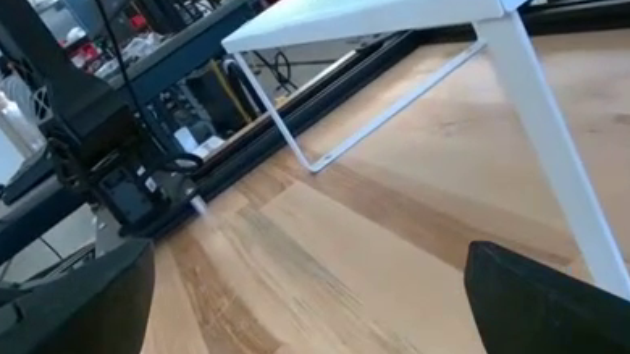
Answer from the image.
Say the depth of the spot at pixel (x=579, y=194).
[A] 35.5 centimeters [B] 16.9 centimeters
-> B
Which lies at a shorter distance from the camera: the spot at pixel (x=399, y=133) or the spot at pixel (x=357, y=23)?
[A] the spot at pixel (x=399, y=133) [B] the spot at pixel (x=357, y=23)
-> B
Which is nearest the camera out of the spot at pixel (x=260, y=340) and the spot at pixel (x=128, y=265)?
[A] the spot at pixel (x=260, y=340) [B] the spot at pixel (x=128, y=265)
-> B
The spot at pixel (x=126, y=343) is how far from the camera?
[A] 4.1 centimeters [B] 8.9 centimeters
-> B
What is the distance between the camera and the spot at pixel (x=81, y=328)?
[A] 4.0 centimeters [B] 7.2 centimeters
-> B
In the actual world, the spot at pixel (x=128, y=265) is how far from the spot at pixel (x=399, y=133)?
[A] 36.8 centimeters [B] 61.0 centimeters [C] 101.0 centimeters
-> A
